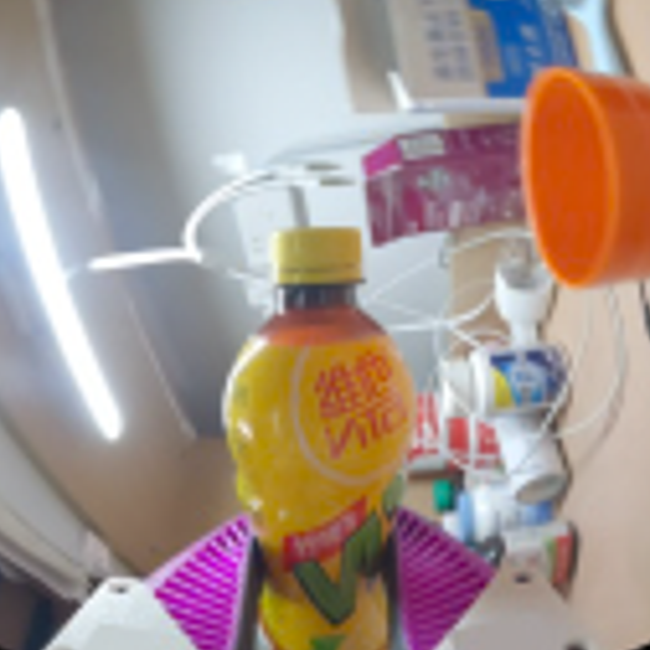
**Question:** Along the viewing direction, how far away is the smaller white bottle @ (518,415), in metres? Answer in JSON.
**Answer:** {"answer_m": 0.390}

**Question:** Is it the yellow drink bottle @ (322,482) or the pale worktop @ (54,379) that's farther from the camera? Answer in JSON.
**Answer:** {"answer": "pale worktop"}

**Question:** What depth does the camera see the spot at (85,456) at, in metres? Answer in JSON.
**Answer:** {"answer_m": 0.389}

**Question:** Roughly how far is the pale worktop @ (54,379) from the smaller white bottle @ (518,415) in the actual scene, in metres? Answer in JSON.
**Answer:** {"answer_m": 0.434}

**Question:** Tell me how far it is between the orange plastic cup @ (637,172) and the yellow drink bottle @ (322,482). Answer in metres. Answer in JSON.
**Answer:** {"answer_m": 0.119}

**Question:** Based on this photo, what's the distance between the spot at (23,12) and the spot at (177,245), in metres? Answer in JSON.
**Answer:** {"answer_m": 0.398}

